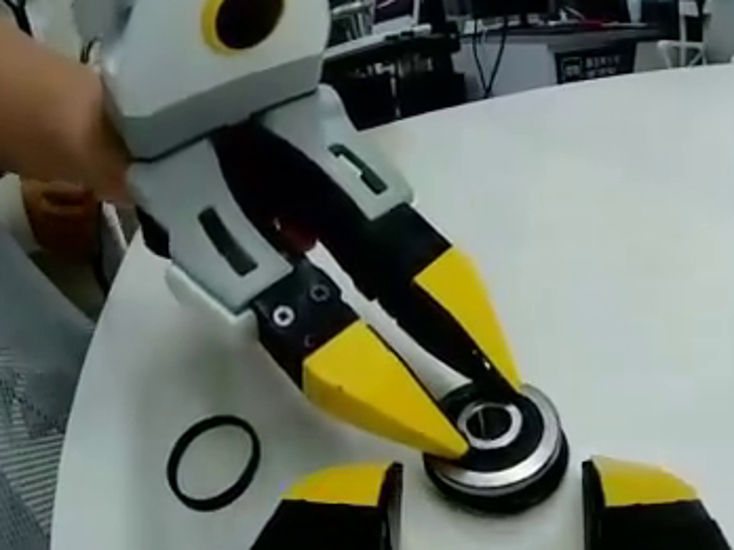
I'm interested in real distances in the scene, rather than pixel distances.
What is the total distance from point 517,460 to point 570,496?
2.3cm

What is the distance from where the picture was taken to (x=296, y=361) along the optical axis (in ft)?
0.37

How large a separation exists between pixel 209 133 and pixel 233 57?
29mm

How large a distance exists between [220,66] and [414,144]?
0.36 metres

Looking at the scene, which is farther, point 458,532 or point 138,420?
point 138,420

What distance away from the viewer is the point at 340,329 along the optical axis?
0.12m

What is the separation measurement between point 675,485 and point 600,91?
0.60 m

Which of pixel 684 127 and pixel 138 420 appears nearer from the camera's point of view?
pixel 138 420

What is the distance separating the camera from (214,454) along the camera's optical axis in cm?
16.5

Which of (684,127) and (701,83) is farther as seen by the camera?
(701,83)

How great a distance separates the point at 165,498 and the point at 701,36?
2.58 metres

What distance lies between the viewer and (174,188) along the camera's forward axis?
0.13 meters

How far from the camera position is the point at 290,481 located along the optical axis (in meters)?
0.15

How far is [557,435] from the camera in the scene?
113 mm

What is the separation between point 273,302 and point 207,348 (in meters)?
0.13

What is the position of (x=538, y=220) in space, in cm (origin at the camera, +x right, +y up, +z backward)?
(10.4, 3.3, -25.6)

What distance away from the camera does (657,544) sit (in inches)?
2.42

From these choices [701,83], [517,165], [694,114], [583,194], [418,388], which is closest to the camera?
[418,388]

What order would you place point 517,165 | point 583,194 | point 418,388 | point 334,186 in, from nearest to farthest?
point 418,388
point 334,186
point 583,194
point 517,165

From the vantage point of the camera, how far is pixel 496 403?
0.13 m

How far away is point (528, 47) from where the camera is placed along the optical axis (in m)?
1.78

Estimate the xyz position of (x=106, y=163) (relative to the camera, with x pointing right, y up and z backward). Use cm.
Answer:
(-10.5, 4.0, -15.0)

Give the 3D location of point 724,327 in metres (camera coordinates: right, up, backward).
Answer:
(0.144, -0.024, -0.139)
